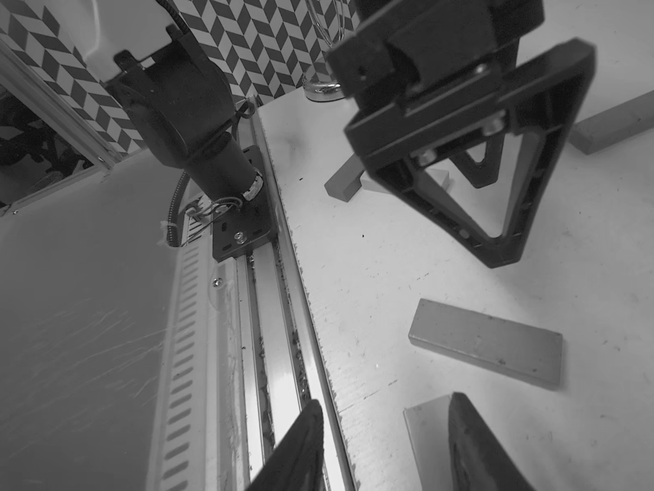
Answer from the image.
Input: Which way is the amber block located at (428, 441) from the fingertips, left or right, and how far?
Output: 3 cm right
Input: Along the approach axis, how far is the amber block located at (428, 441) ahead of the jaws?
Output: 3 cm
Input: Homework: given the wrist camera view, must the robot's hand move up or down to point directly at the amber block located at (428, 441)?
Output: down
